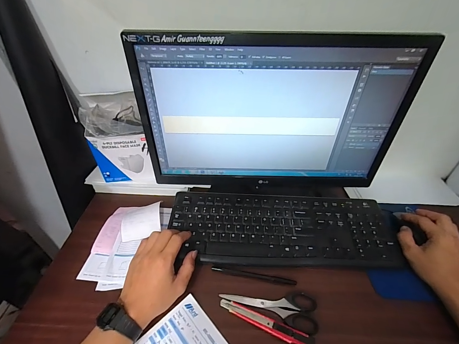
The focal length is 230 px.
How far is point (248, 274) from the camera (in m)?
0.40
